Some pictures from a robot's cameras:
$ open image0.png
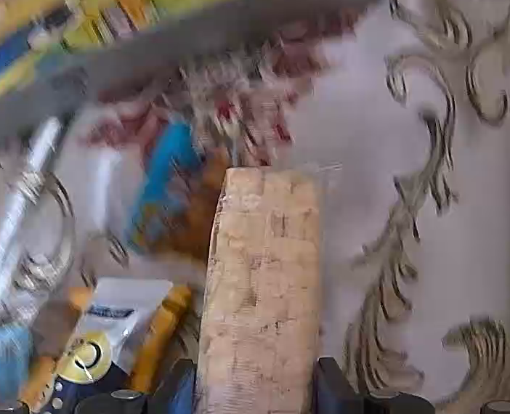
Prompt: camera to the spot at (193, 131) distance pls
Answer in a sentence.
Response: The depth is 0.271m.

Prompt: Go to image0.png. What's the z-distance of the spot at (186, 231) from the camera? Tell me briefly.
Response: Somewhere near 0.261m.

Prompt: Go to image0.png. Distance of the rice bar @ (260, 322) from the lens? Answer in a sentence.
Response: The camera is 0.136m from the rice bar @ (260, 322).

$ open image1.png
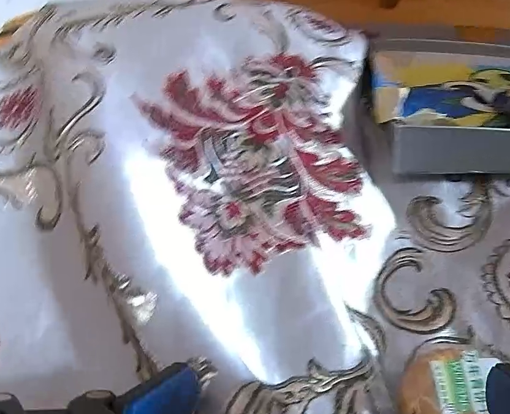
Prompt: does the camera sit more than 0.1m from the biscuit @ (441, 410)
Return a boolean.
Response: True

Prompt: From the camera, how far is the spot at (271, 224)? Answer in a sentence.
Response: The depth is 0.256m.

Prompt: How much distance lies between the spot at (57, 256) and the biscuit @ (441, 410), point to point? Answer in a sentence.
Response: I'd say 0.202m.

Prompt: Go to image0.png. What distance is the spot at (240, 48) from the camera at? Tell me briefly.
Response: 0.297m, roughly.

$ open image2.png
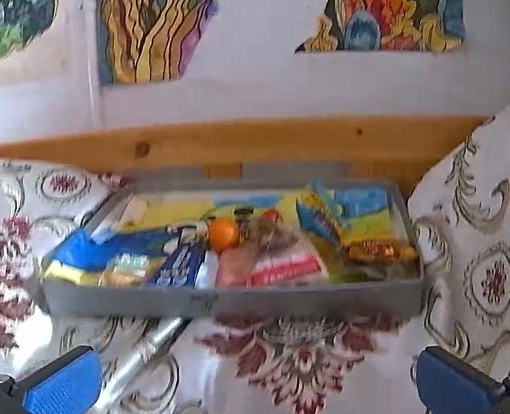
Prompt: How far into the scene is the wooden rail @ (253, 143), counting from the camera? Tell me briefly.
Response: Estimated at 0.626m.

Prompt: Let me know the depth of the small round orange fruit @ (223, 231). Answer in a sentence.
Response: Its depth is about 0.481m.

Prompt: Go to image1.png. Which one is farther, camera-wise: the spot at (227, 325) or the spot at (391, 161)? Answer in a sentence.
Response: The farther one is the spot at (391, 161).

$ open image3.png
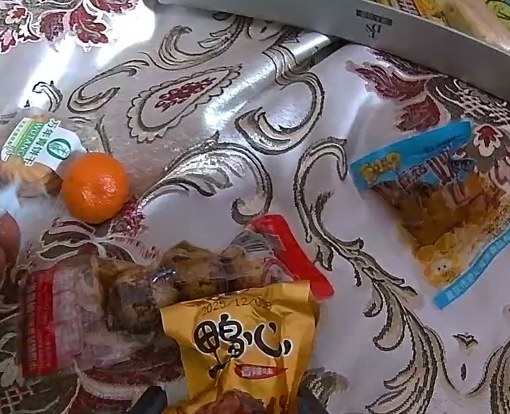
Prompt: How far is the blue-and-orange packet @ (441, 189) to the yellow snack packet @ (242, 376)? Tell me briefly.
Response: Around 0.145m.

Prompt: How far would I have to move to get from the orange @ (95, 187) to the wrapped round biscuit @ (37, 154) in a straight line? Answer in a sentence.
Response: I'd say 0.045m.

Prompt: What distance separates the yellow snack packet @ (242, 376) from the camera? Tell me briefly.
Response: Close to 0.134m.

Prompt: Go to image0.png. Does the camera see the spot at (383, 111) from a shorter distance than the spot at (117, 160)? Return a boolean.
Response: True

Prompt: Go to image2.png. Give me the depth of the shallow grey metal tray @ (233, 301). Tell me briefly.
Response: 0.405m or so.

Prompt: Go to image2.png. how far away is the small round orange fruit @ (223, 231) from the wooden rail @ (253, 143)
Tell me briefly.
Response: 0.183m or so.

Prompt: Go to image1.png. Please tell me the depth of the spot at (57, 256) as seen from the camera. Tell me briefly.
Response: About 0.226m from the camera.

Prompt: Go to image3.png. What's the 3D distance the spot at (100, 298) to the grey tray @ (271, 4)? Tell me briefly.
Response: ~0.226m

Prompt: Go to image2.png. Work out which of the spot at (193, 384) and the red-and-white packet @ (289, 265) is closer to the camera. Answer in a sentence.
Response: The spot at (193, 384) is in front.

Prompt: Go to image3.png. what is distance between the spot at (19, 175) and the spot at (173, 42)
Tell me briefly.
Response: ~0.165m

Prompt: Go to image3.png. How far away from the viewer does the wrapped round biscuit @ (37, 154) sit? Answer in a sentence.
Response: Its depth is about 0.226m.

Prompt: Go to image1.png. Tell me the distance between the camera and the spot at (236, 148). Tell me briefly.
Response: Roughly 0.291m from the viewpoint.

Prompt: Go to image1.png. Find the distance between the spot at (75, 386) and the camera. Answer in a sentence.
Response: It's roughly 0.180m from the lens.

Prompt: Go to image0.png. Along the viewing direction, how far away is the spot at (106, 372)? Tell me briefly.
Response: 0.180m.

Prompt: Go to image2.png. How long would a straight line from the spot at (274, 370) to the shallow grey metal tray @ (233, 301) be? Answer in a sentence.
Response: The distance is about 0.073m.

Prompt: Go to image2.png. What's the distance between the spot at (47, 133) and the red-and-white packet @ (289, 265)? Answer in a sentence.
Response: I get 0.506m.

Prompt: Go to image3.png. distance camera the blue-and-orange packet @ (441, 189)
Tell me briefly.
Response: Estimated at 0.215m.

